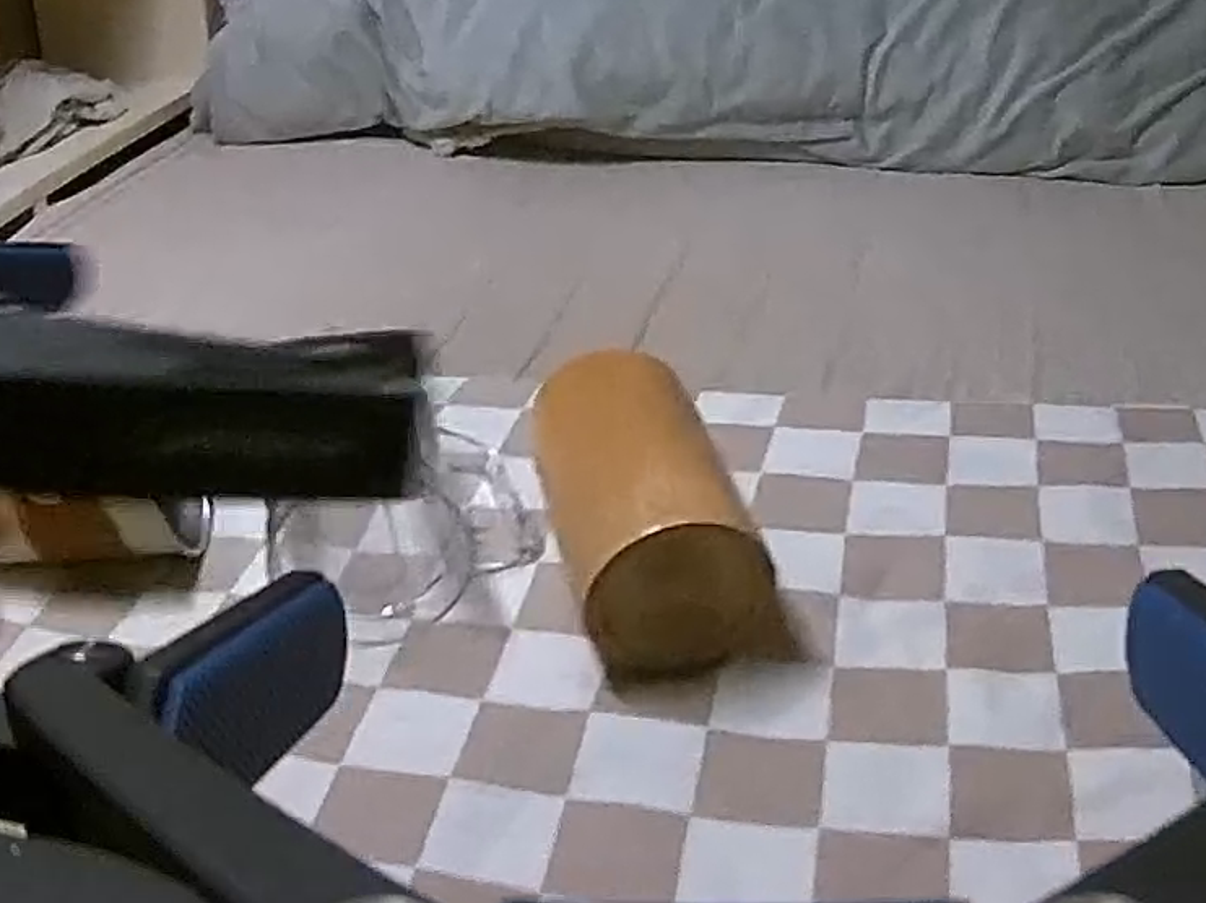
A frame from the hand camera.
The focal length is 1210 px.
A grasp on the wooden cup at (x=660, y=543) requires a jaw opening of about 7 centimeters.
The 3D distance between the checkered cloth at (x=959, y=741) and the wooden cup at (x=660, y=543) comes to 12 centimeters.
